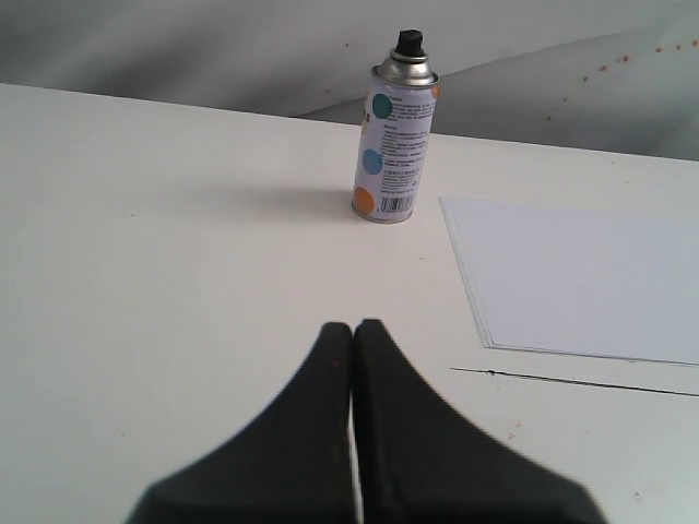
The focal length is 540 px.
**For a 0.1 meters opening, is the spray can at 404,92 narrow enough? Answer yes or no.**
yes

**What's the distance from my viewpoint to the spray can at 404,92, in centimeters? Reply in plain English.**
The distance between the lens and the spray can at 404,92 is 43.9 centimeters.

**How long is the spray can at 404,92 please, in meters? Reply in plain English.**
The maximum extent of the spray can at 404,92 is roughly 0.169 meters.

